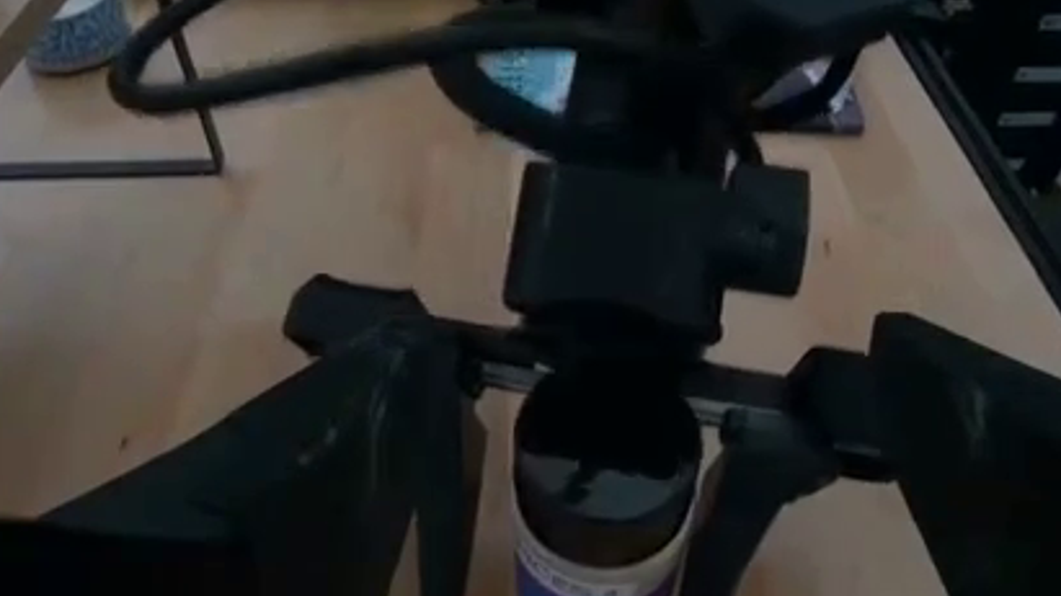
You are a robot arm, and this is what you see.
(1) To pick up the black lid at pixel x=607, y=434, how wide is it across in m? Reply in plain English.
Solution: Around 0.042 m across.
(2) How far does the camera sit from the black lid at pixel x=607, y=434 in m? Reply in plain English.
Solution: About 0.198 m.
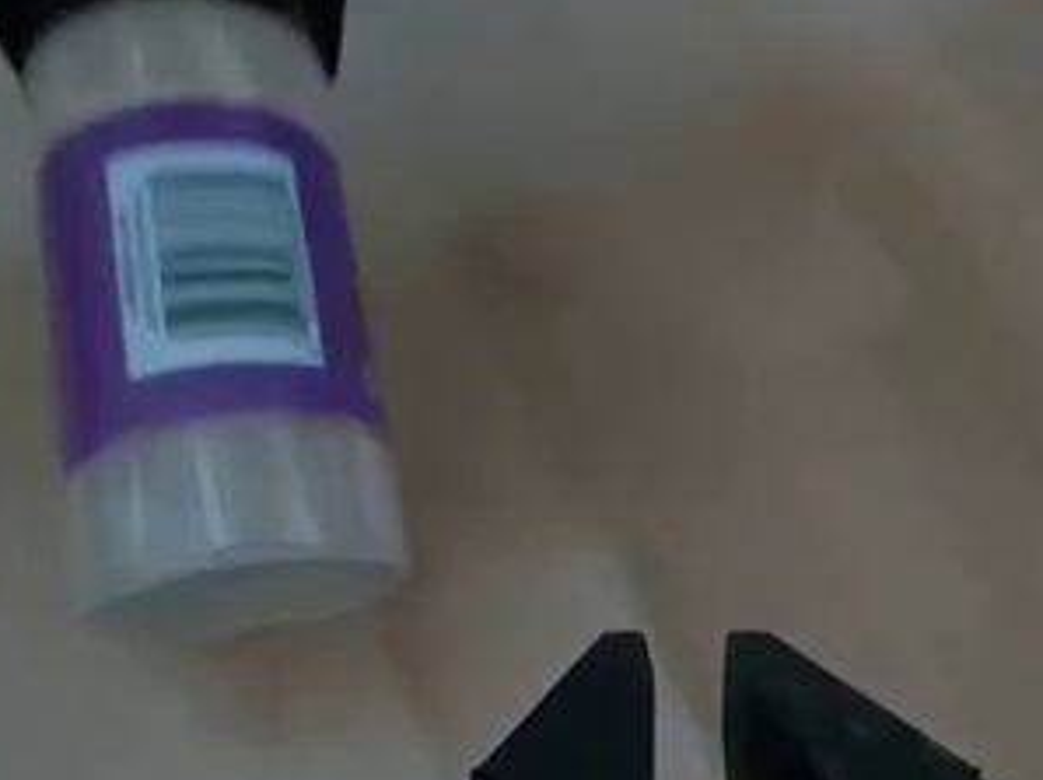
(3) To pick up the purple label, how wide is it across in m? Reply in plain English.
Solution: Around 0.044 m across.
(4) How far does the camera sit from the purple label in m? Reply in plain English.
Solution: About 0.158 m.
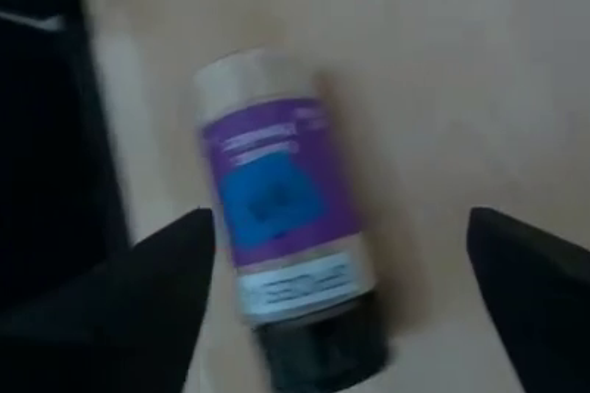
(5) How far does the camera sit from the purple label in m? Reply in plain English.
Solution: About 0.152 m.
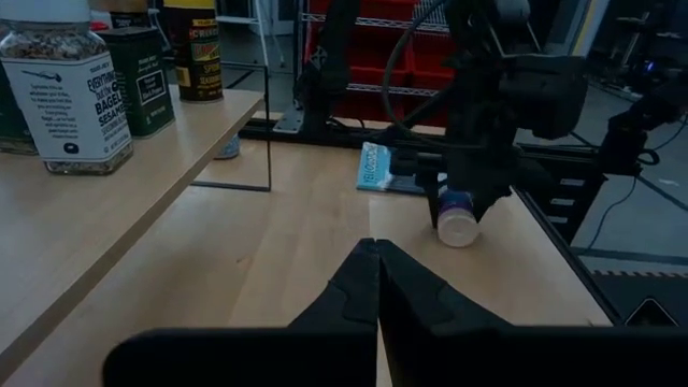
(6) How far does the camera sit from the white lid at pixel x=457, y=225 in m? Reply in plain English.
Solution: About 0.425 m.
